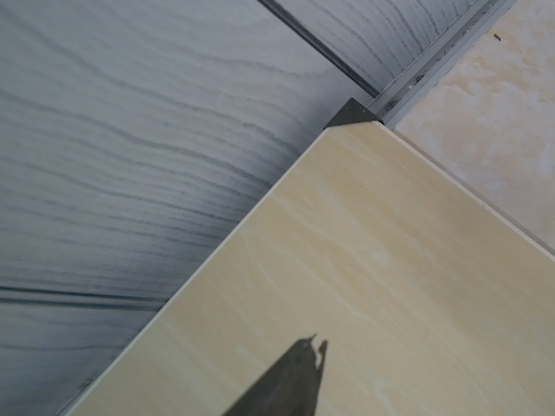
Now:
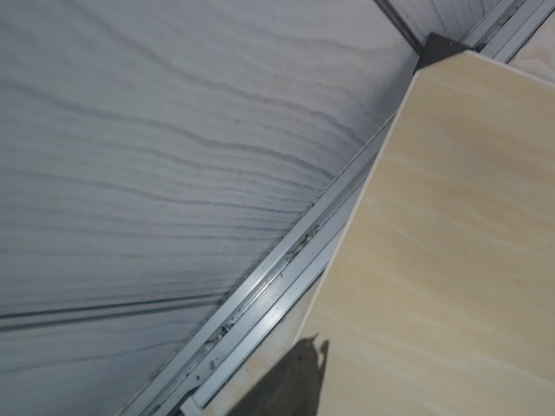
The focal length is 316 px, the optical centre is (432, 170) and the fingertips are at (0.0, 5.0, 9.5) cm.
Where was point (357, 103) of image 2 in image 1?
[294, 120]
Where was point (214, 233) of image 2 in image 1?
[149, 230]
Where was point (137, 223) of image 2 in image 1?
[67, 209]
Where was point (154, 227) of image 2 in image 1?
[85, 214]
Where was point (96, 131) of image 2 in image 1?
[30, 119]
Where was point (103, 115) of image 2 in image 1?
[36, 106]
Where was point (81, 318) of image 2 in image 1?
[6, 302]
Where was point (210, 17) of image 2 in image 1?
[134, 33]
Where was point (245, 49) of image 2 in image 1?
[170, 62]
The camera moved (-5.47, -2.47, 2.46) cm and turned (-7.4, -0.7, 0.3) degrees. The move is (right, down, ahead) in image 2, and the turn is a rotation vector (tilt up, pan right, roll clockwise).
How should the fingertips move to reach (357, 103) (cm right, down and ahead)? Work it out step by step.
In image 1: (294, 120)
Lens distortion: small
Without the rotation = (294, 120) rotated by (7.4, 0.7, -0.3) degrees = (294, 78)
Shift in x = 294 - 357 = -63 px
Pixels from centre = 294 - 432 = -138 px
Depth = (focal length × move right - pixels from centre × move ahead) / shift = (316 × (-5.47) - (-138) × 2.46) / (-63) = (-1728.52 - (-339.48)) / (-63) = -1389.04 / (-63) = 22.0 cm
Right of the camera ≈ -5.3 cm
Down from the camera ≈ -4.4 cm
From the fingertips = (right, down, depth) - fingertips = (-5.3, -4.4, 22.0) - (0.0, 5.0, 9.5) = (-5.3, -9.4, 12.5) cm
Between the fingers? no
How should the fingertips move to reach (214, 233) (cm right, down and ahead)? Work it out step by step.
In image 1: (149, 230)
Lens distortion: small
Without the rotation = (149, 230) rotated by (7.4, 0.7, -0.3) degrees = (161, 190)
Shift in x = 161 - 214 = -53 px
Pixels from centre = 161 - 432 = -271 px
Depth = (focal length × move right - pixels from centre × move ahead) / shift = (316 × (-5.47) - (-271) × 2.46) / (-53) = (-1728.52 - (-666.66)) / (-53) = -1061.86 / (-53) = 20.0 cm
Right of the camera ≈ -13.9 cm
Down from the camera ≈ 3.7 cm
From the fingertips = (right, down, depth) - fingertips = (-13.9, 3.7, 20.0) - (0.0, 5.0, 9.5) = (-13.9, -1.3, 10.5) cm
Between the fingers? no
